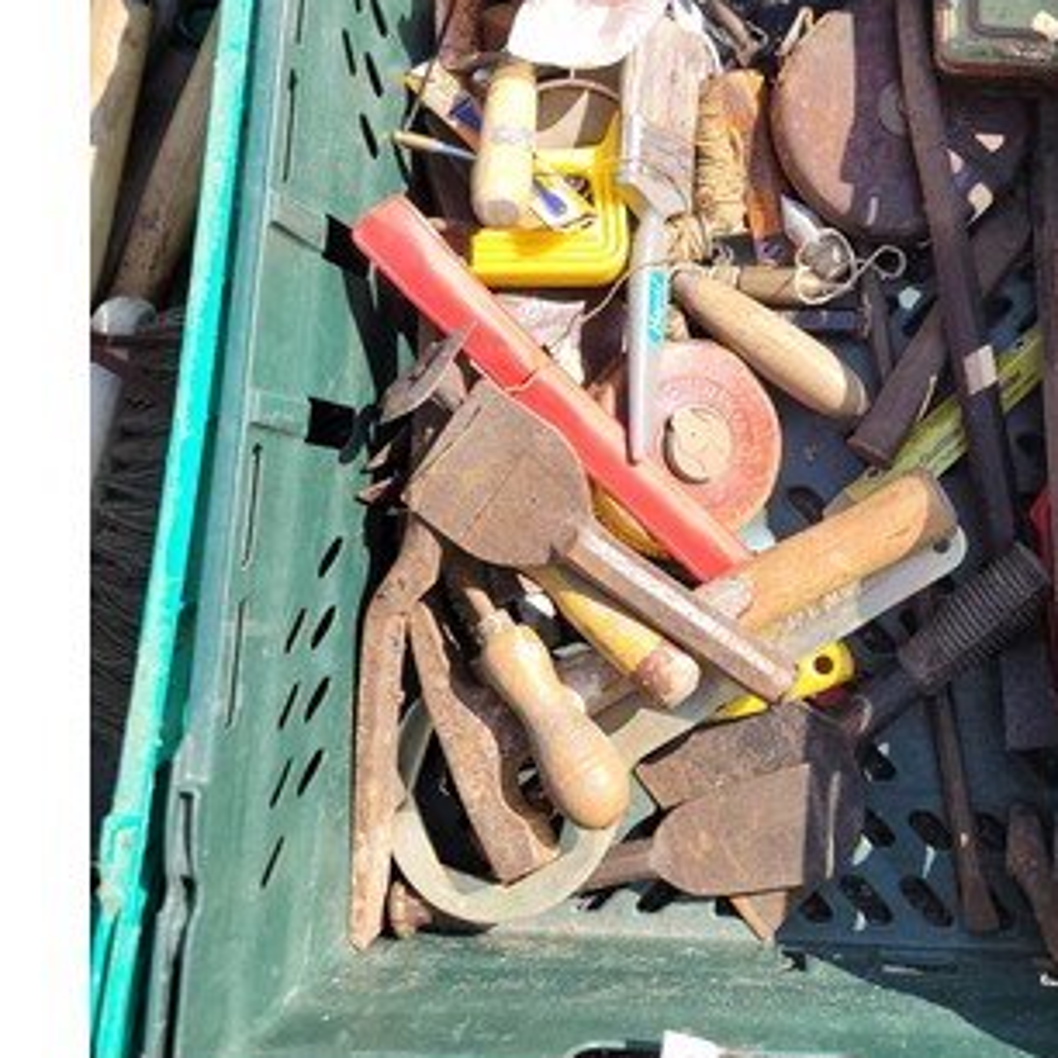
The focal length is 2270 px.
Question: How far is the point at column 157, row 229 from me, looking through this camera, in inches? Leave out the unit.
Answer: 45.0

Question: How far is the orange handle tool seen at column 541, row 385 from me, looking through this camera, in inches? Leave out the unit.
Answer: 42.8

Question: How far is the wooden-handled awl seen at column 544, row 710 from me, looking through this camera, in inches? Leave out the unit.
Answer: 41.3

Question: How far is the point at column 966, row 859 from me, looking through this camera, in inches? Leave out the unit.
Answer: 43.4

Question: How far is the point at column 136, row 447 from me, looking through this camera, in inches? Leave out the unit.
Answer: 45.1

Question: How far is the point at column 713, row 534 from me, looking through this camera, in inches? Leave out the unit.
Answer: 43.2

